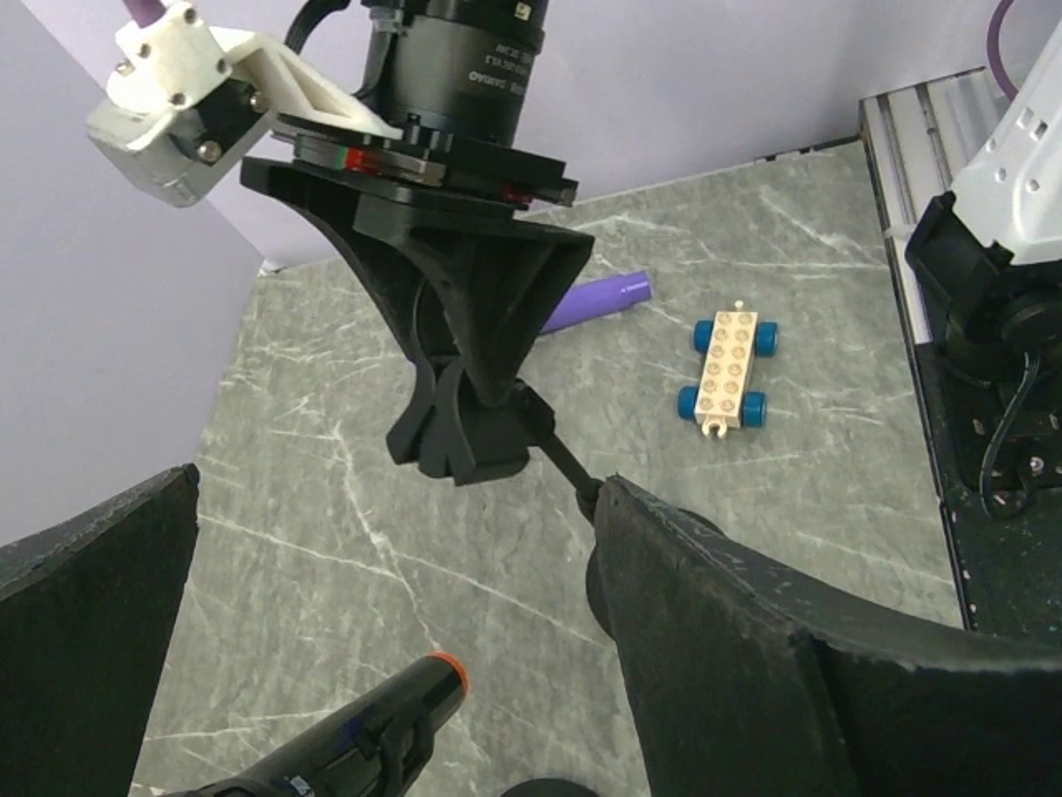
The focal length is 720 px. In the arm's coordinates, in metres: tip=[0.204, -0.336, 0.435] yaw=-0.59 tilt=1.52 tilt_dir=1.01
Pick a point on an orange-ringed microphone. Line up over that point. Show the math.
Orange-ringed microphone: at (385, 724)
Spot straight below the gripper: (714, 777)
Gap right in the picture ~ -0.088 m
Gap up in the picture ~ -0.011 m (measured in the arm's xy plane; from this camera angle, the point appears above the landing spot)
Picture right, in the arm's axes = (cos(yaw), sin(yaw)) = (cos(-0.59), sin(-0.59)) = (0.831, -0.556)
Picture up, in the arm's axes = (-sin(yaw), cos(yaw)) = (0.556, 0.831)
Move = gap right * picture right + gap up * picture up = -0.088 * (0.831, -0.556) + (-0.011) * (0.556, 0.831) = (-0.079, 0.040) m
New position = tip + move = (0.204, -0.336) + (-0.079, 0.040) = (0.125, -0.296) m
Distance to move = sqrt((-0.079)**2 + 0.040**2) = 0.089 m
Lined up already (within 0.02 m)? 0.089 >= 0.02, so no
